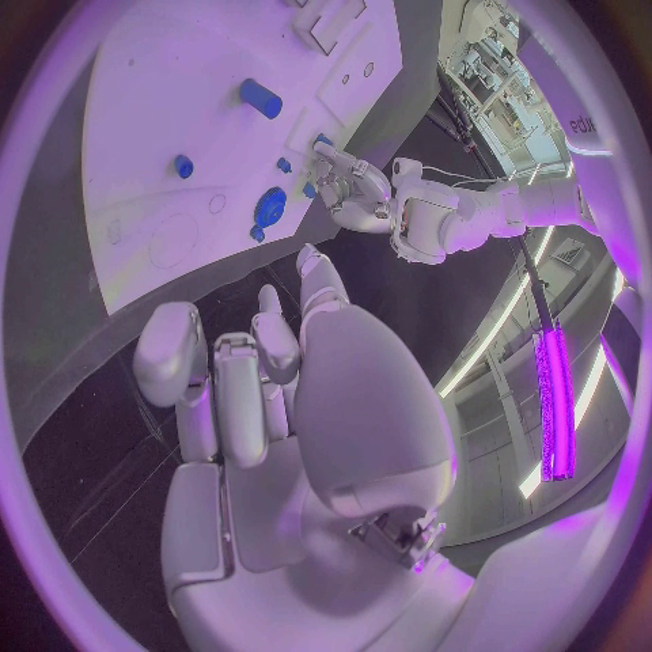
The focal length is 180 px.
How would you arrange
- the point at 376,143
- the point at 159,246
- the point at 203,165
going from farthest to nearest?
the point at 376,143, the point at 159,246, the point at 203,165

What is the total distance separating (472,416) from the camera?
193.5cm

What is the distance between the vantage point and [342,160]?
0.220 meters

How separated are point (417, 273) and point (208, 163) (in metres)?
1.051

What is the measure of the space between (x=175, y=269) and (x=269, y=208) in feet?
0.496

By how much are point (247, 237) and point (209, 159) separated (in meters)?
0.164

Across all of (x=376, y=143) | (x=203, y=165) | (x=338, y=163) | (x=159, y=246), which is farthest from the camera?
(x=376, y=143)

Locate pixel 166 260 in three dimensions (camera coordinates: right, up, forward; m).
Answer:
(-0.177, 0.060, 0.162)

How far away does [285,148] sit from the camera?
19.9 cm

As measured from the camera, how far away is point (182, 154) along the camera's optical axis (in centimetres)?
9.5

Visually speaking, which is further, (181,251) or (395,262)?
(395,262)

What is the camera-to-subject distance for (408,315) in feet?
3.287

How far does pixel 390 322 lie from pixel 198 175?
104.8 centimetres

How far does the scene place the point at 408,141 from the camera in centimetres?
54.5

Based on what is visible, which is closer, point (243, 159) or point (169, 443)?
point (243, 159)

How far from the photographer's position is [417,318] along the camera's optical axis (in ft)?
3.268

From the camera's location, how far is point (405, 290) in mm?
970

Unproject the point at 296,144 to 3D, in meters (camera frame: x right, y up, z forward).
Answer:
(-0.031, 0.194, 0.199)

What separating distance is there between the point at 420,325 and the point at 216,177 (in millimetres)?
1121

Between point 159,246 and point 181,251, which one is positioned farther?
point 181,251

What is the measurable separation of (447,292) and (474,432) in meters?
2.189

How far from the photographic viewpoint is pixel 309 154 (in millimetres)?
233

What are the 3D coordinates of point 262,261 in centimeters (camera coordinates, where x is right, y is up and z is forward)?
(-13.1, 11.8, 40.1)
